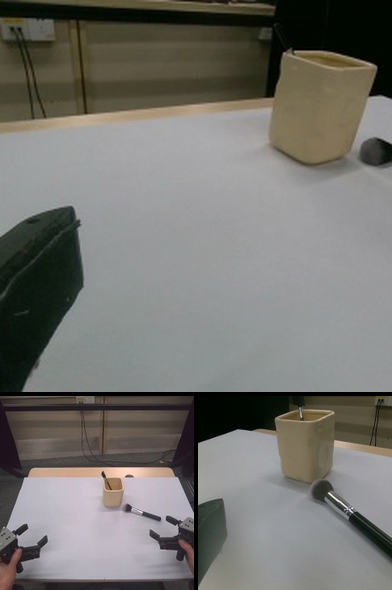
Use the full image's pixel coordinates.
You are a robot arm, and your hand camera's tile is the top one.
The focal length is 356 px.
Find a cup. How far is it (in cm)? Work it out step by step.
Pixel: (319, 103)
Edge pixels: (275, 95), (360, 119)
Apparent size = sqrt((360 - 275)^2 + (119 - 95)^2) = 88 px
Physical size: about 9.7 cm
Depth = focal length * physical size / apparent size = 356 * 9.7 / 88 = 39.2 cm
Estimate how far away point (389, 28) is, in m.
1.162
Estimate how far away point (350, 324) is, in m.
0.216
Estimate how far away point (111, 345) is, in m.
0.189
